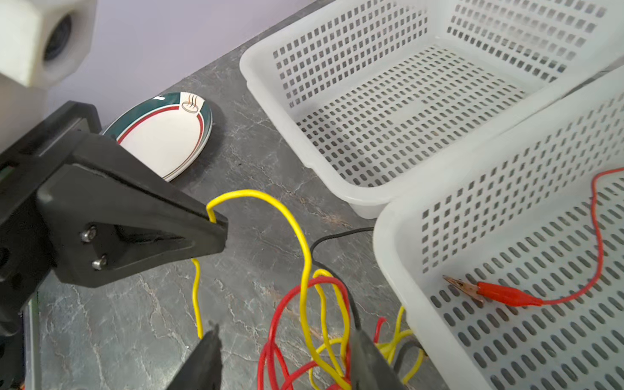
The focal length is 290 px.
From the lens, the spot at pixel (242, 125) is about 0.437 metres away.
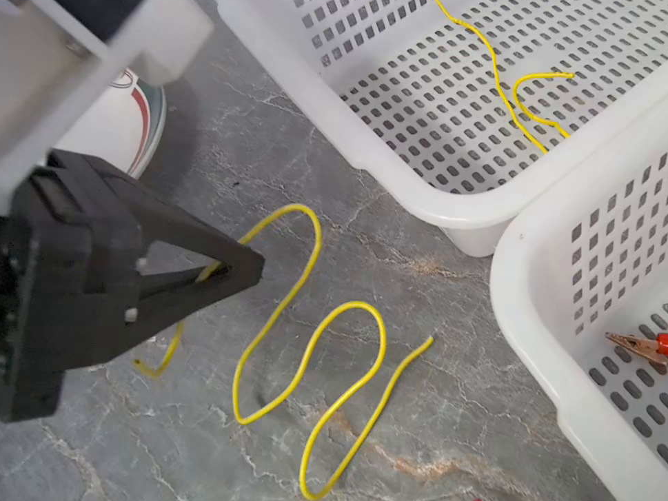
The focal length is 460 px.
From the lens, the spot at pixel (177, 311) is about 0.234 metres away.
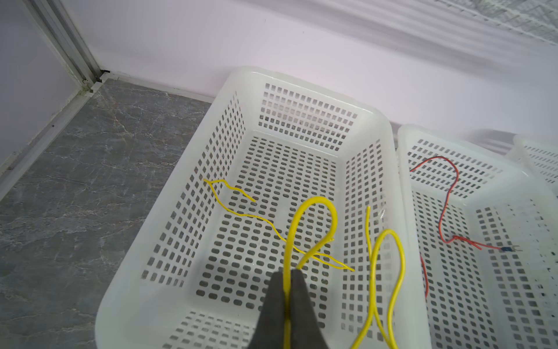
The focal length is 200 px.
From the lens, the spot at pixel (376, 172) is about 0.289 metres away.
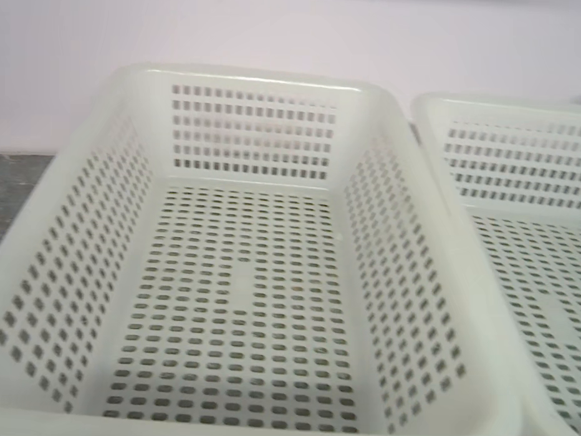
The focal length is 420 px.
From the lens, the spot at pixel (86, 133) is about 0.315 metres away.
